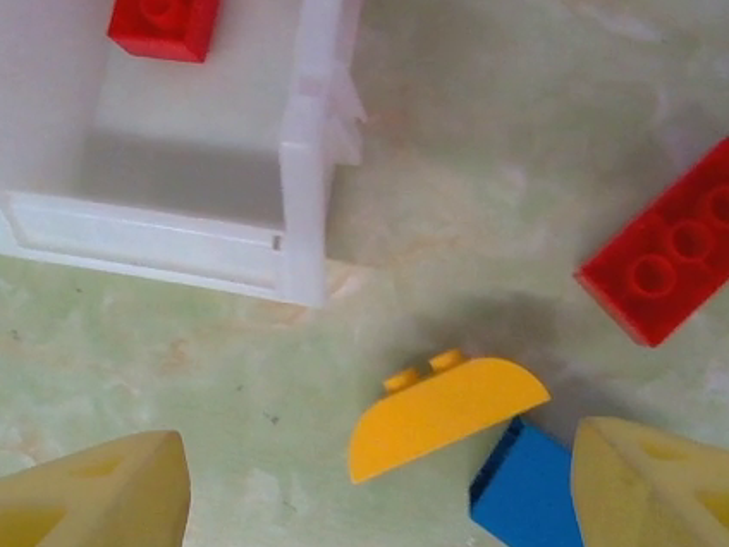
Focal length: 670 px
Tapping the red lego near (692, 239) on its right side as the camera sees it: will that move the red lego near (692, 239) away from the curved yellow lego near (444, 413)?
No
After mirroring the image left-to-right, which would appear higher, the red lego near (692, 239) or the curved yellow lego near (444, 413)?
The red lego
Reading across the image the way English is read, which one comes later, the red lego near (692, 239) or the curved yellow lego near (444, 413)?
The red lego
